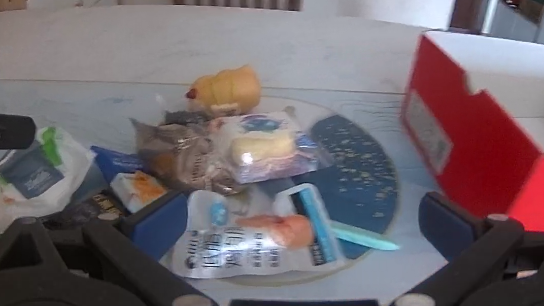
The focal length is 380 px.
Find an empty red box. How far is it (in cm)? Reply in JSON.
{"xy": [516, 136], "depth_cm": 22.9}
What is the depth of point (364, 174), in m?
0.340
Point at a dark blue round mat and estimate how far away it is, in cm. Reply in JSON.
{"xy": [354, 167], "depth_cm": 34.8}
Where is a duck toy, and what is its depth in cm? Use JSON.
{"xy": [227, 88], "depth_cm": 37.0}
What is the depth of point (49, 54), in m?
0.477
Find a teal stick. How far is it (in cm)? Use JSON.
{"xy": [364, 238], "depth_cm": 26.7}
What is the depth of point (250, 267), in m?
0.243
